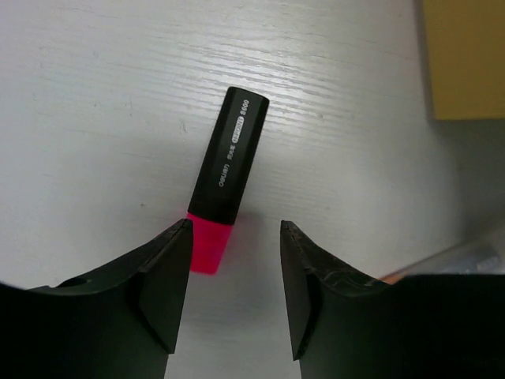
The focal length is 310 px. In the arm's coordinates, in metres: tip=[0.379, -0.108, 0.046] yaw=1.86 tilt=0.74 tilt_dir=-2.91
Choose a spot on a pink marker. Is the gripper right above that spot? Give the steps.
Pink marker: pixel (219, 187)
Spot straight below the gripper: (234, 215)
Error right in the image ≈ -0.008 m
Error up in the image ≈ 0.016 m
Image right, in the arm's axes = (cos(yaw), sin(yaw)) = (cos(1.86), sin(1.86)) = (-0.285, 0.958)
Image up, in the arm's axes = (-sin(yaw), cos(yaw)) = (-0.958, -0.285)
Move = error right × image right + error up × image up = -0.008 × (-0.285, 0.958) + 0.016 × (-0.958, -0.285) = (-0.013, -0.012) m
New position = tip + move = (0.379, -0.108) + (-0.013, -0.012) = (0.366, -0.120) m
Distance to move = √((-0.013)² + (-0.012)²) = 0.018 m
Lined up (within 0.02 m)? 0.018 < 0.02, so yes
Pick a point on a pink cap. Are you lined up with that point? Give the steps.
Pink cap: pixel (211, 236)
Spot straight below the gripper: (234, 215)
Error right in the image ≈ -0.013 m
Error up in the image ≈ -0.012 m
Image right, in the arm's axes = (cos(yaw), sin(yaw)) = (cos(1.86), sin(1.86)) = (-0.285, 0.958)
Image up, in the arm's axes = (-sin(yaw), cos(yaw)) = (-0.958, -0.285)
Move = error right × image right + error up × image up = -0.013 × (-0.285, 0.958) + (-0.012) × (-0.958, -0.285) = (0.015, -0.009) m
New position = tip + move = (0.379, -0.108) + (0.015, -0.009) = (0.394, -0.117) m
Distance to move = √(0.015² + (-0.009)²) = 0.017 m
Lined up (within 0.02 m)? 0.017 < 0.02, so yes
